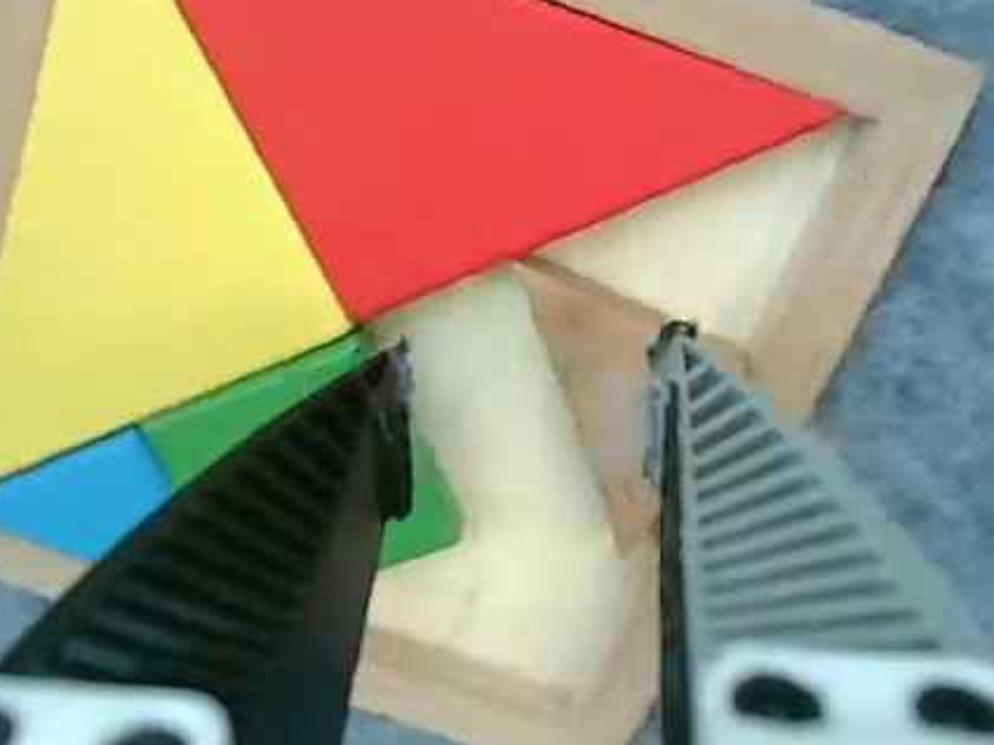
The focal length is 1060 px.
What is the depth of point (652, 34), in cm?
13.0
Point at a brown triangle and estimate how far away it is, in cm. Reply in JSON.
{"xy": [595, 327], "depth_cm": 14.4}
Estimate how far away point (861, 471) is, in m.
0.153
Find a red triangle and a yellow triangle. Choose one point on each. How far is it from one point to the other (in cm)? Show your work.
Red triangle: pixel (442, 121), depth: about 13.5 cm
Yellow triangle: pixel (156, 278), depth: about 14.6 cm
Offset in the image plane: about 4.5 cm
Depth offset = 14.6 - 13.5 = 1.1 cm
Distance = sqrt(offset in the image plane^2 + depth offset^2) = sqrt(4.5^2 + 1.1^2) = 4.6 cm
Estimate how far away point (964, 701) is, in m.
0.074
